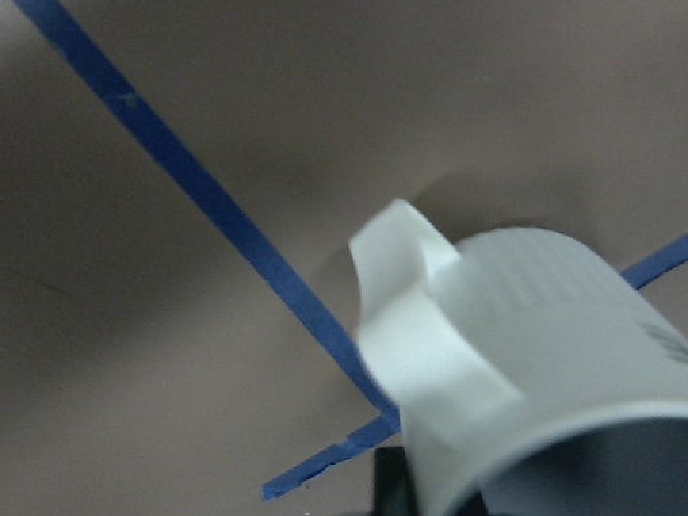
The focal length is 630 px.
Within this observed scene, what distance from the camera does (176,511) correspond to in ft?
0.885

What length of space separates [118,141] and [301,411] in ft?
0.399

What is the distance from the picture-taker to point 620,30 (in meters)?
0.188

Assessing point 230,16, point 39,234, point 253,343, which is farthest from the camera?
point 253,343

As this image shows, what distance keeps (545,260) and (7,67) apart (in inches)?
6.85

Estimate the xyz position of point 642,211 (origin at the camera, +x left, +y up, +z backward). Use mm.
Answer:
(-102, 16, -212)

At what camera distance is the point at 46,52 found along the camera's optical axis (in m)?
0.191

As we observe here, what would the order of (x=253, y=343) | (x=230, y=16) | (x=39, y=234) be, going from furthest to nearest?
1. (x=253, y=343)
2. (x=39, y=234)
3. (x=230, y=16)

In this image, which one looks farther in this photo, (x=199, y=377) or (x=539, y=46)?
(x=199, y=377)

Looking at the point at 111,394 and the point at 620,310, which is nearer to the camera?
the point at 620,310

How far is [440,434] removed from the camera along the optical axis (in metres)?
0.155

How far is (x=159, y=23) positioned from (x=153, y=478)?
0.179 meters

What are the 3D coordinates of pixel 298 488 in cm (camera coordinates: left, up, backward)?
(1.9, -9.8, -26.8)

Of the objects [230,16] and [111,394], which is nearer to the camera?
[230,16]

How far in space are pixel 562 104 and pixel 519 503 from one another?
133 mm

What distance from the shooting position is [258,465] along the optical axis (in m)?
0.262

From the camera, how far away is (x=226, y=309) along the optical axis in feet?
0.749

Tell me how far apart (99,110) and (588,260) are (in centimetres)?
16.1

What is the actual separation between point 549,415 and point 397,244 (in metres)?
0.077

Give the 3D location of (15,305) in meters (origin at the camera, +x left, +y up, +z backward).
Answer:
(0.114, -0.017, -0.224)

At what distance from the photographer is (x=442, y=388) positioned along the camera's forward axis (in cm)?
16.0

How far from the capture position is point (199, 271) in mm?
220

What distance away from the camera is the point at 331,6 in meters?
0.185
